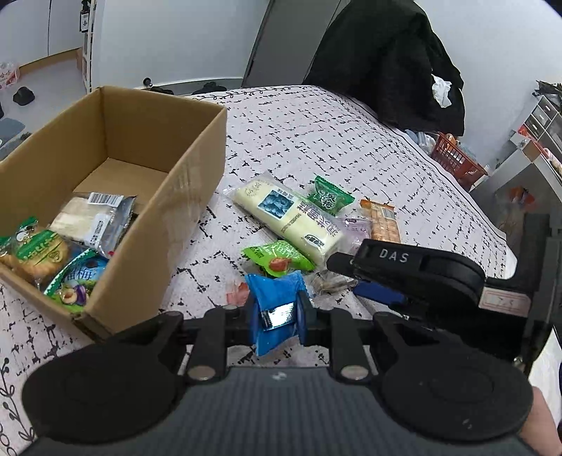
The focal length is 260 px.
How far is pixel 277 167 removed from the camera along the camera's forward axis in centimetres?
33.3

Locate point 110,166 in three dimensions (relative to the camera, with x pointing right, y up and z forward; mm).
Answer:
(-193, 78, 247)

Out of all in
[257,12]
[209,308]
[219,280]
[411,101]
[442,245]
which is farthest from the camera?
[257,12]

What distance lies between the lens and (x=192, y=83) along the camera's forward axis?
124.0 cm

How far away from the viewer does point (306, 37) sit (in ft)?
3.436

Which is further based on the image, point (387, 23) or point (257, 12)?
point (257, 12)

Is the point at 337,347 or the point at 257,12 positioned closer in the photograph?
the point at 337,347

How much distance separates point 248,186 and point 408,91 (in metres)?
0.528

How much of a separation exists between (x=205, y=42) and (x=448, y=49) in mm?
1172

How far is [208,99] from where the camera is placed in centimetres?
38.4

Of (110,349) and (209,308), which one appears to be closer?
(110,349)

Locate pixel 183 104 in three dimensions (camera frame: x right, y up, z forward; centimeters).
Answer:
(-8.5, 11.7, 20.2)

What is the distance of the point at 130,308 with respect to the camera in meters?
0.118

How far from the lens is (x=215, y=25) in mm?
1020

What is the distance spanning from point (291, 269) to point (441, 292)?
0.436 ft

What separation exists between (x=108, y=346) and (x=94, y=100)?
25.5 centimetres

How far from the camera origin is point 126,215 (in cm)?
19.8

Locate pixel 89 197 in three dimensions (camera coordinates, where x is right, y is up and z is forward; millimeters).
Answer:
(-174, 34, 193)

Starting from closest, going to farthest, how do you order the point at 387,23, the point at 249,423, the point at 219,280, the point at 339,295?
the point at 249,423
the point at 219,280
the point at 339,295
the point at 387,23

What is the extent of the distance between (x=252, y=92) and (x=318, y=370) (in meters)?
0.498

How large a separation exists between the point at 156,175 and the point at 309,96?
397 millimetres

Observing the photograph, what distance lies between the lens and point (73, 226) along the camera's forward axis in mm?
170

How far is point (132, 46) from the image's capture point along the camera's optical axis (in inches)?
32.77
